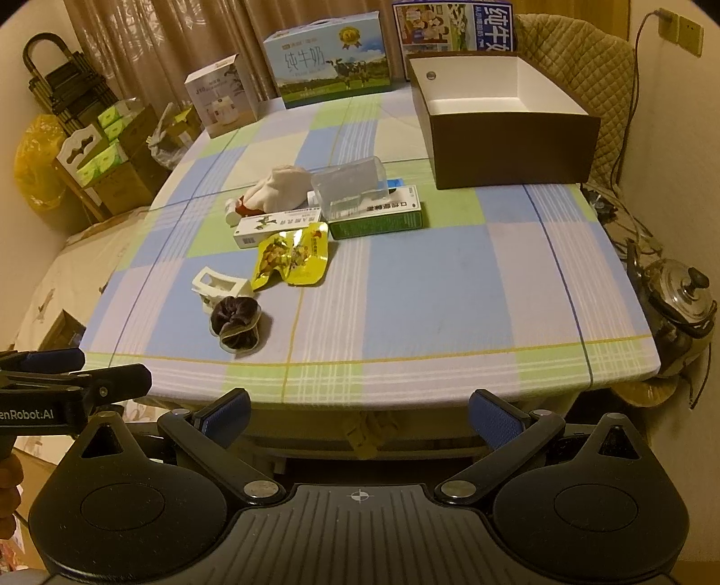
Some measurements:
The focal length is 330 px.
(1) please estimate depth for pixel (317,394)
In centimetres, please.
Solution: Pixel (317,394) sits about 31 cm away.
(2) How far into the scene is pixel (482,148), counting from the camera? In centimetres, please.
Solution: Depth: 38 cm.
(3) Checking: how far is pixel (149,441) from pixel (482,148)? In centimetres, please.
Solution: approx 45 cm
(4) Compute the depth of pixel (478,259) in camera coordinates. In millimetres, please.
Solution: Pixel (478,259) sits about 361 mm away.
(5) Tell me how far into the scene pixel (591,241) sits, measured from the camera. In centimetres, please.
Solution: Its depth is about 34 cm.
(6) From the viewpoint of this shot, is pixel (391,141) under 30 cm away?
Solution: no
